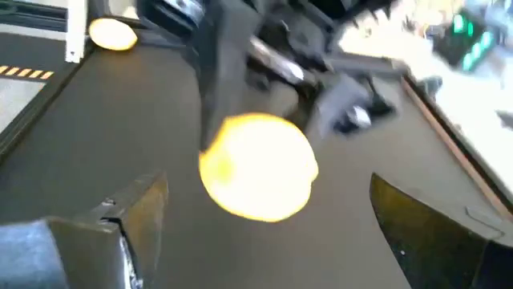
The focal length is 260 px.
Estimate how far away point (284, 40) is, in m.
0.17
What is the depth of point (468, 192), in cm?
42.1
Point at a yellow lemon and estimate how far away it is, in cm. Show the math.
Location: (113, 35)
Edges: (113, 19), (113, 50)
Size in the image = 50 - 19 = 31 px
Actual size ≈ 5.9 cm
Distance from the camera = focal length * actual size / size in the image = 260 * 5.9 / 31 = 49.5 cm
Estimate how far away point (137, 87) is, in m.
0.46
